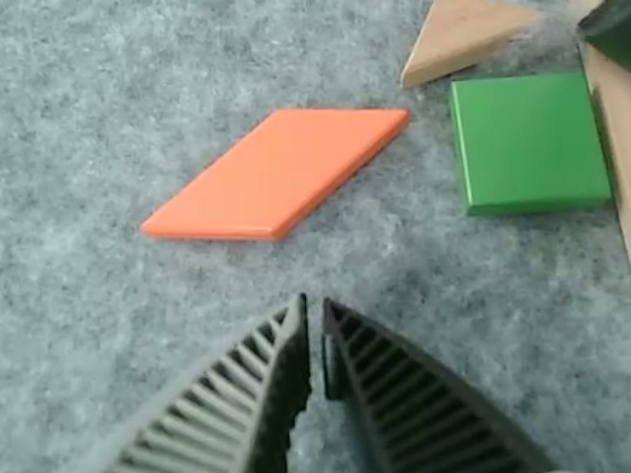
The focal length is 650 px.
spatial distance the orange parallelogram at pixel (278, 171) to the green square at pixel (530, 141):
61 mm
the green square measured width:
33 mm
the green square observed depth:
154 mm
